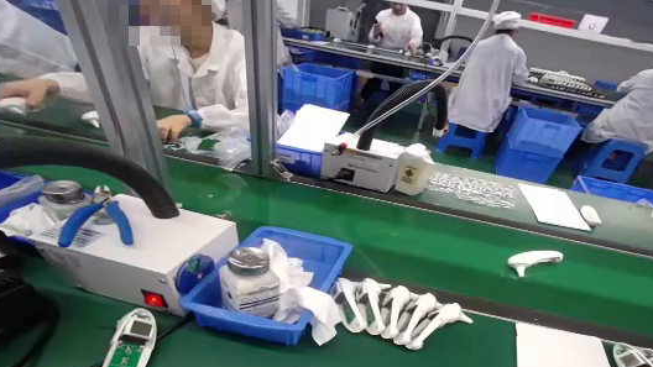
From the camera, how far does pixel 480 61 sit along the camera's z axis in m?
3.098

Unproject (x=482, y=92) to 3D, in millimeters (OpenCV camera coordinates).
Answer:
(1170, -878, 3103)

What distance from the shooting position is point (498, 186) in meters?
0.995

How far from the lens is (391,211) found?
89.9 centimetres

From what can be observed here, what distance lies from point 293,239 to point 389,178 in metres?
0.365

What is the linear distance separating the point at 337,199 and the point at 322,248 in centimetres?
36.5

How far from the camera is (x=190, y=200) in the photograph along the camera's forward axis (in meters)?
1.431

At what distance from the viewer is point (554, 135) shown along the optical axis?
284.0 centimetres

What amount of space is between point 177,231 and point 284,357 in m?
0.225

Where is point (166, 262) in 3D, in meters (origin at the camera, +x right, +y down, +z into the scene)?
(-0.165, 0.109, 0.414)

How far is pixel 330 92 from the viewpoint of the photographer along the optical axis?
324.4 cm

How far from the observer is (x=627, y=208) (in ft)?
3.190

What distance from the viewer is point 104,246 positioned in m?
0.436

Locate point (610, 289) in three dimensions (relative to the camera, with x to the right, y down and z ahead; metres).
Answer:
(0.479, 0.223, 0.558)

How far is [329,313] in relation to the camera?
0.409m
